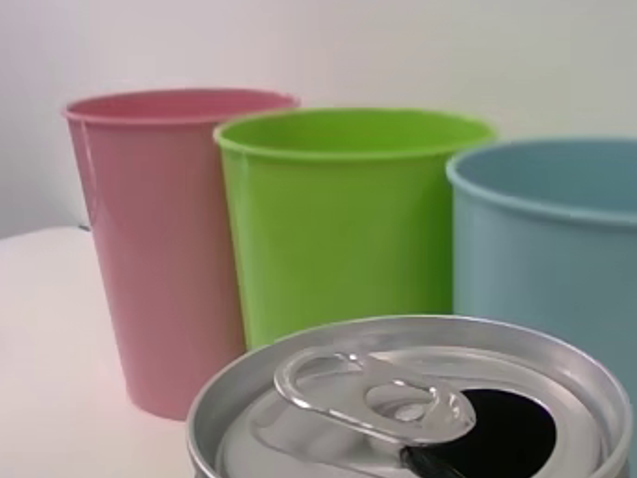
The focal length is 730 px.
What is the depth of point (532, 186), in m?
0.395
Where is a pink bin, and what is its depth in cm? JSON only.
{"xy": [154, 193], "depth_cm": 46.2}
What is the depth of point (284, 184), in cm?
36.0
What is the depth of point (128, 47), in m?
0.760
